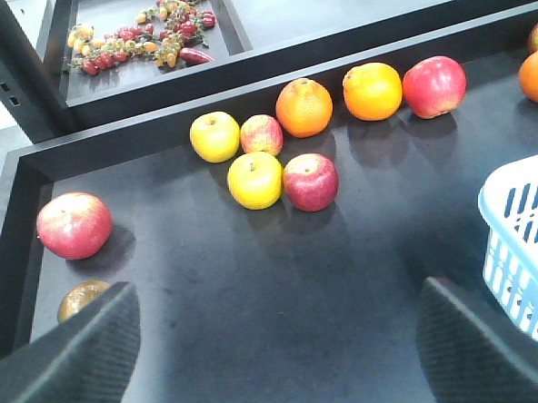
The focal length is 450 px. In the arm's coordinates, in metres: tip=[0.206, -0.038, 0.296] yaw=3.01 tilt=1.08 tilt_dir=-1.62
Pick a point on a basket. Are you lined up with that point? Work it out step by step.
Basket: at (530, 196)
Where the gripper would land if it went straight down: below the picture
Error right in the picture ≈ 0.223 m
Error up in the picture ≈ 0.243 m
Picture right, in the arm's axes = (cos(yaw), sin(yaw)) = (cos(3.01), sin(3.01)) = (-0.991, 0.131)
Picture up, in the arm's axes = (-sin(yaw), cos(yaw)) = (-0.131, -0.991)
Move = error right × picture right + error up × picture up = 0.223 × (-0.991, 0.131) + 0.243 × (-0.131, -0.991) = (-0.253, -0.212) m
Goal = tip + move = (0.206, -0.038) + (-0.253, -0.212) = (-0.047, -0.250) m
Length of the move = √((-0.253)² + (-0.212)²) = 0.330 m
Lined up (within 0.02 m)? 0.330 ≥ 0.02, so no
